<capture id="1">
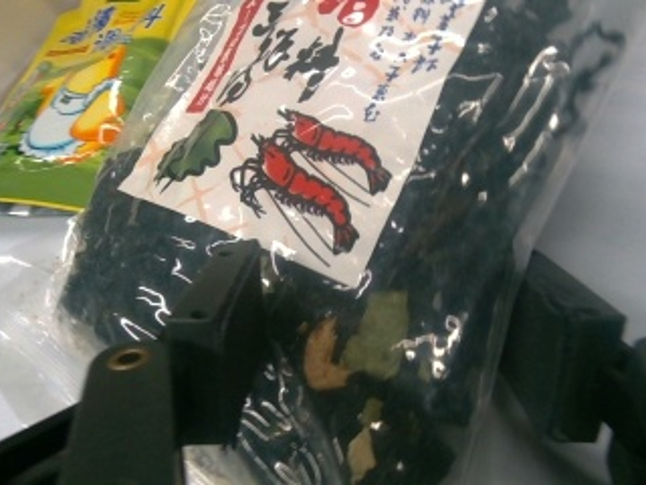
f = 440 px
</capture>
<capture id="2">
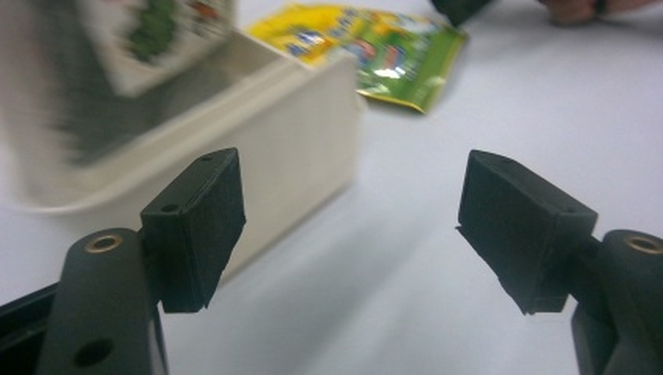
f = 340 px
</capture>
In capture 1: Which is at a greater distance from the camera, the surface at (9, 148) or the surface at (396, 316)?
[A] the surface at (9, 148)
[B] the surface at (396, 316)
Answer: A
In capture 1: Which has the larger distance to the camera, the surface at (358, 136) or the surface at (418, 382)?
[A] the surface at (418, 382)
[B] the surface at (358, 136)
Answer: B
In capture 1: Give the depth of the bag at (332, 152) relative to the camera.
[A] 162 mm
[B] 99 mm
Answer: B
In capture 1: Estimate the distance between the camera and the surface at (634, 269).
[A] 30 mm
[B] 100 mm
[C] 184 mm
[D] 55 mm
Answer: B
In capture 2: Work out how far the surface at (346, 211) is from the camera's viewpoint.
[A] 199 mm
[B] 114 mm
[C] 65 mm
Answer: A
